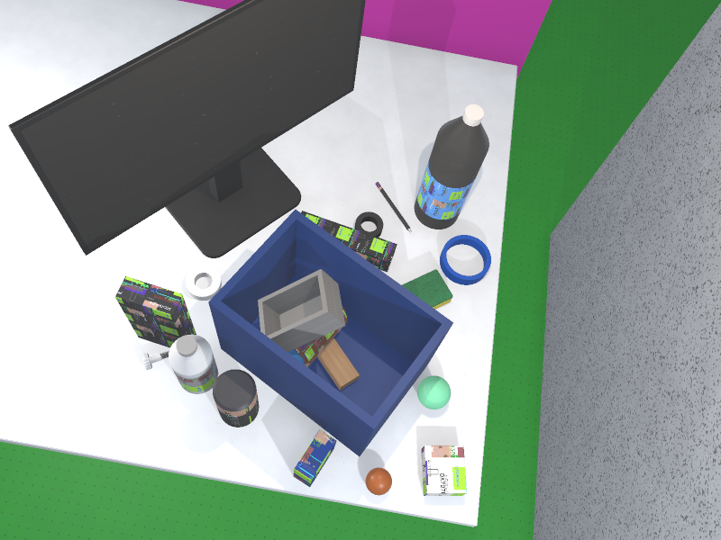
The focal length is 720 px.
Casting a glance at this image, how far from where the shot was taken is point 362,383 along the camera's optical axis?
123.9 centimetres

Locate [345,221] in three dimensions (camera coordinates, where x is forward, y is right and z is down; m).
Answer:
(1.368, -0.028, -0.092)

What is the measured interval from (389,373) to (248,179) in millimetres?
458

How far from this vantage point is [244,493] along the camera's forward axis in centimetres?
183.6

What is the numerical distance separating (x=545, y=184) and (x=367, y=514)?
3.824 ft

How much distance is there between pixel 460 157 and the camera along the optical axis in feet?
3.813

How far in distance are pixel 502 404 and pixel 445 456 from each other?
34.09 inches

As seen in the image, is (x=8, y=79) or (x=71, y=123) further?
(x=8, y=79)

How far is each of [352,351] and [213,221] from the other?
13.95 inches

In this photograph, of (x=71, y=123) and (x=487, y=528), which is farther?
(x=487, y=528)

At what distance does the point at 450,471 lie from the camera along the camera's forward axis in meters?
1.161

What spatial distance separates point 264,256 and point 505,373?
3.720 ft

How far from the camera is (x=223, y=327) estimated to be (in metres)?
1.102

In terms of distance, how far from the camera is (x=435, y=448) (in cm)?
117.4

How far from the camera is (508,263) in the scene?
2.177m

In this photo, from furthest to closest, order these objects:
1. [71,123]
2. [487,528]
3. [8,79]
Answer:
[487,528]
[8,79]
[71,123]

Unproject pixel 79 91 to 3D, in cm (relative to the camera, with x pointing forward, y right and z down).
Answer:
(87.7, -34.2, -21.8)

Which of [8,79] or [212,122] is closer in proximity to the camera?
[212,122]

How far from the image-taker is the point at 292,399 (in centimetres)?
118.2

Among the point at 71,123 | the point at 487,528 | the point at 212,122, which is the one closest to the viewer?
the point at 71,123

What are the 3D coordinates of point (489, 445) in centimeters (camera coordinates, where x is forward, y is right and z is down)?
(194.4, 34.9, 47.5)

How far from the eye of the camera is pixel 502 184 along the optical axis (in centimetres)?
143.6

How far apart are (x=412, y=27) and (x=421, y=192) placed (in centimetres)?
41.3
